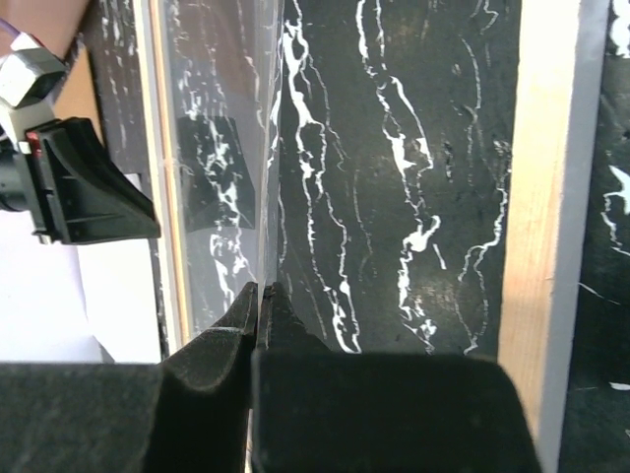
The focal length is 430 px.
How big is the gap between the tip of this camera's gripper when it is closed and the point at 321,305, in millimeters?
108

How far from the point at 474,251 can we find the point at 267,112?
153 mm

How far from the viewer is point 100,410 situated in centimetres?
3.0

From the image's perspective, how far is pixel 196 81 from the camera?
1.065 feet

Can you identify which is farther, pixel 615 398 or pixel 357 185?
pixel 357 185

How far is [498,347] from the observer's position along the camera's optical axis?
16.0 cm

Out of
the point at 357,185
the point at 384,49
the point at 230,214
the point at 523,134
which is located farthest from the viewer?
the point at 230,214

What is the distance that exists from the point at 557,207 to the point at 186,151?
0.29 m

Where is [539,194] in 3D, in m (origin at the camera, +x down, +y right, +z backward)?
(-0.013, 0.072, -0.141)

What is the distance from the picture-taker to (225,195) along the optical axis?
1.040 ft

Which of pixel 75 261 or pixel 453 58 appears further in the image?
pixel 75 261

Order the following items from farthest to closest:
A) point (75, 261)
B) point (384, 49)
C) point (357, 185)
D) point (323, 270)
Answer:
point (75, 261) → point (323, 270) → point (357, 185) → point (384, 49)

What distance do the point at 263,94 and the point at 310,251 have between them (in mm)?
101

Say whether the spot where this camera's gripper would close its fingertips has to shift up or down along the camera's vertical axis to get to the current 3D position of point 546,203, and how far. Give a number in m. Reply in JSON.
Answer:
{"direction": "up", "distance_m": 0.030}

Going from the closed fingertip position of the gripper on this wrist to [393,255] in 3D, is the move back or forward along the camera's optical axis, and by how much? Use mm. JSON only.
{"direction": "forward", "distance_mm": 56}

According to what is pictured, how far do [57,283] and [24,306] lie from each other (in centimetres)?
6.8

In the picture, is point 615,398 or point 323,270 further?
point 323,270

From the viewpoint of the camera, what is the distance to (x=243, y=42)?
0.27 meters

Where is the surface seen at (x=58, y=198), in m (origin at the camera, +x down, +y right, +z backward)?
(-0.031, -0.212, -0.337)

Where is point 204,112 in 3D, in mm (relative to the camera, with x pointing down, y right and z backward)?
(-95, -86, -324)

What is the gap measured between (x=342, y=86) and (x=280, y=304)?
0.14 m

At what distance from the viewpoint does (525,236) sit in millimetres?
147

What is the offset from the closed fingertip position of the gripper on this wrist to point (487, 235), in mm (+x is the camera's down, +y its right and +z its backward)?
(-20, 84, -20)

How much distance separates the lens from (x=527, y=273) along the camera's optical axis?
0.485 ft

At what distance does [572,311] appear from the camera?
148mm

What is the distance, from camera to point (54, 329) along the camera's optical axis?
29.89 inches

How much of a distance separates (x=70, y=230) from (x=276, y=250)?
0.663ft
